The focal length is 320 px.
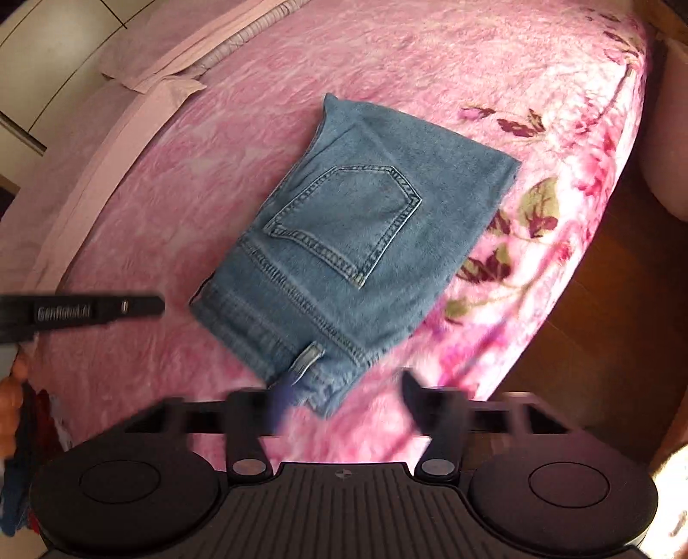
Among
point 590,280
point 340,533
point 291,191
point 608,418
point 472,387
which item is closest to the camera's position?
point 340,533

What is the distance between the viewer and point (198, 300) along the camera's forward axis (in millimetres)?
284

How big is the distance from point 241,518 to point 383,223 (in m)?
0.273

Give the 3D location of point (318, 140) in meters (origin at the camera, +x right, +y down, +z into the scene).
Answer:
(-0.032, -0.195, 0.358)

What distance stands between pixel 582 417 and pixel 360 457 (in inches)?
28.27

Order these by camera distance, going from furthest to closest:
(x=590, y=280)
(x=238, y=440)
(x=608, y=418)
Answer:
(x=590, y=280) > (x=608, y=418) > (x=238, y=440)

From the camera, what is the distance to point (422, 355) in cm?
27.9

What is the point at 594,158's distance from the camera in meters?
0.279

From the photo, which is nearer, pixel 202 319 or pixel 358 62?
pixel 202 319

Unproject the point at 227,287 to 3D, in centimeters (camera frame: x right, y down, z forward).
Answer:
(-10.8, -1.2, 28.3)

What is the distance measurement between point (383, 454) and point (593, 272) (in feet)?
2.720

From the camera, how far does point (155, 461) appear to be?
53 millimetres

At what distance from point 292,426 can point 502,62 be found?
0.603 meters

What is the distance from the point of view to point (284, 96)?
1.659 ft

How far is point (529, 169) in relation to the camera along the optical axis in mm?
300

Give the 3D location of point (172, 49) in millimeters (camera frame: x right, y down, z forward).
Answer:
(-413, -604, 510)

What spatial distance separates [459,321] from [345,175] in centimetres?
18.8

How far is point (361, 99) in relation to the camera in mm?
428

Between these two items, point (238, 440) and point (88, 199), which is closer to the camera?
point (238, 440)

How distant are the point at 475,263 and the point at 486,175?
3.78 inches

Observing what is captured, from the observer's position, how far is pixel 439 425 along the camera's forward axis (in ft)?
0.249

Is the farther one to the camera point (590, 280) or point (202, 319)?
point (590, 280)

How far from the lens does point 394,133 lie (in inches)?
13.38
